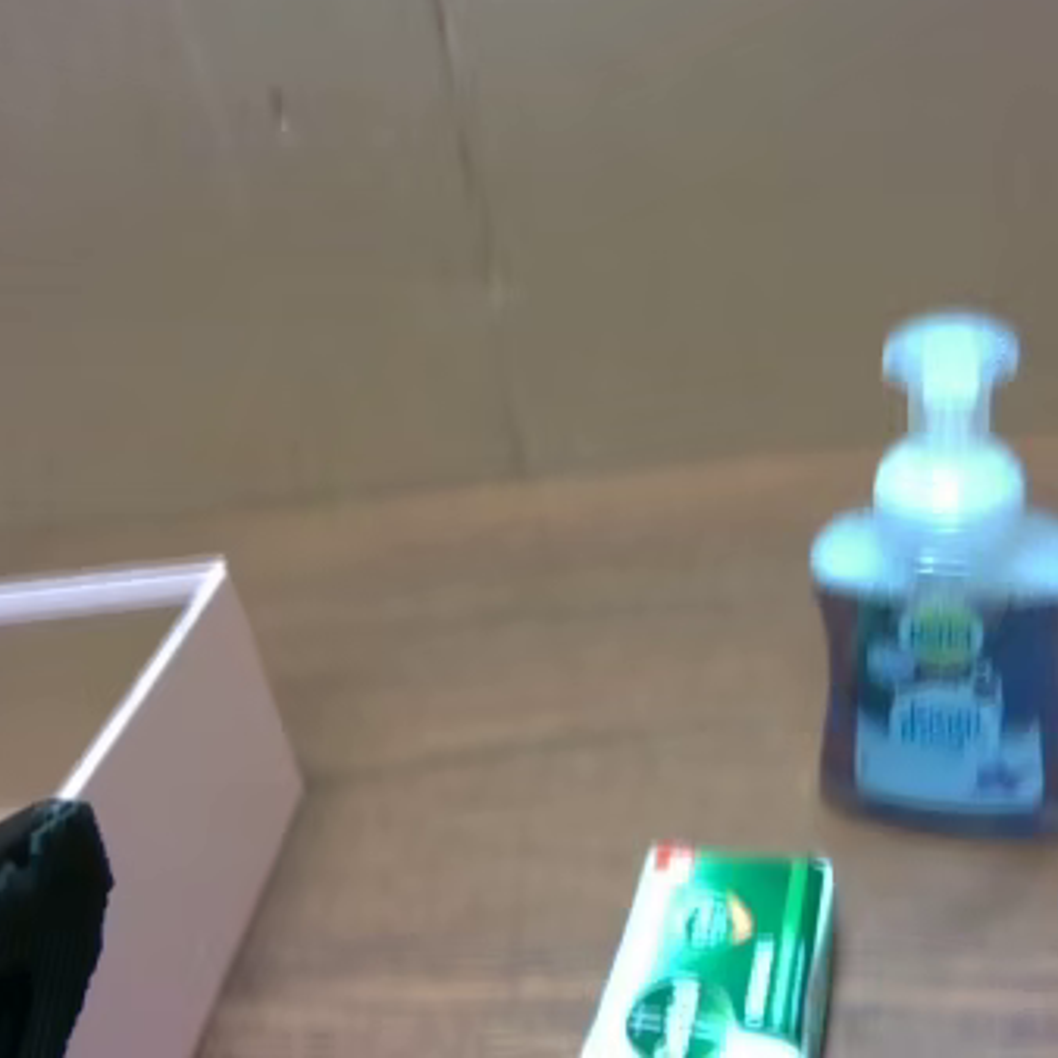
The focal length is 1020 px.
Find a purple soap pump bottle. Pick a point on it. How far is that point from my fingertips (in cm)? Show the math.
Where the fingertips would meet: at (571, 863), depth ≈ 9.5 cm
Purple soap pump bottle: at (953, 574), depth ≈ 28.0 cm
Ahead = object depth - fingertip depth = 28.0 - 9.5 = 18.5 cm
Right of the fingertips ≈ 10.5 cm
Down from the fingertips ≈ -1.2 cm
Distance = √(ahead² + right² + down²) = √(18.5² + 10.5² + (-1.2)²) = 21.3 cm
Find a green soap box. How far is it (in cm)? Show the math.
Location: (724, 953)
Edge pixels: (621, 950), (827, 963)
Size in the image = √((827 - 621)² + (963 - 950)²) = 206 px
Actual size ≈ 5.4 cm
Depth = focal length · actual size / size in the image = 1020 · 5.4 / 206 = 26.7 cm
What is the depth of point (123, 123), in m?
0.568
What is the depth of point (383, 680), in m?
0.464
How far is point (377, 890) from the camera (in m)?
0.349
